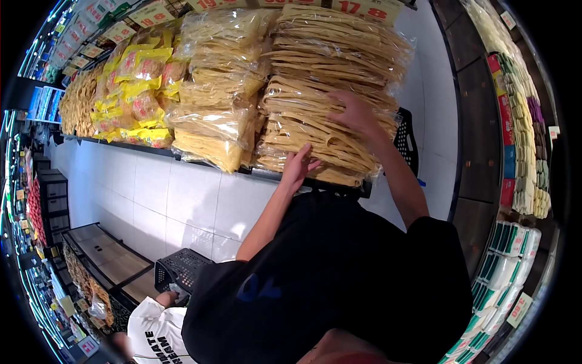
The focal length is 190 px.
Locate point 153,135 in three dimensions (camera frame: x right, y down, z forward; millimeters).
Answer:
(-535, -202, 640)

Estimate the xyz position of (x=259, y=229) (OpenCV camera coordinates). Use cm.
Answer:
(-5.4, 12.1, 47.1)

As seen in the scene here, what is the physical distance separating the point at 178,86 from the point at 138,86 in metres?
0.18

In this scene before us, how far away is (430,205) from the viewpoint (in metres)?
1.34

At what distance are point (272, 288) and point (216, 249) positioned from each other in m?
1.63

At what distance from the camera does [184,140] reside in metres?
0.60

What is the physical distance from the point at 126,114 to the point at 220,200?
1136 mm

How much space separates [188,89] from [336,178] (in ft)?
2.05

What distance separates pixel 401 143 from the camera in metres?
1.03

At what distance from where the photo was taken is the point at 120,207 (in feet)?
6.41

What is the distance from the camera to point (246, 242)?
46.3 cm

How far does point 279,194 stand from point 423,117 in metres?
1.78

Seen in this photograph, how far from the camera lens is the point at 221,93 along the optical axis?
1.627 feet

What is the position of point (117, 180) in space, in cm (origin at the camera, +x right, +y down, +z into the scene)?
(-237.3, -4.2, 193.7)

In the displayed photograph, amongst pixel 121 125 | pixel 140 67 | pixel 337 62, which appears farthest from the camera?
pixel 121 125

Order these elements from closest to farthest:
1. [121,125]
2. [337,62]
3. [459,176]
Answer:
[337,62], [121,125], [459,176]

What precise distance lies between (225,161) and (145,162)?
182.7 centimetres

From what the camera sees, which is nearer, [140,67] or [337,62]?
[337,62]

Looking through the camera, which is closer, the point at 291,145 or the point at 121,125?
the point at 291,145

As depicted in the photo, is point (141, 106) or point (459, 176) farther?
point (459, 176)

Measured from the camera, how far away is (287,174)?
496 millimetres

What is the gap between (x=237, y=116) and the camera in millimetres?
513

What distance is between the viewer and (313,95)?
46.3cm
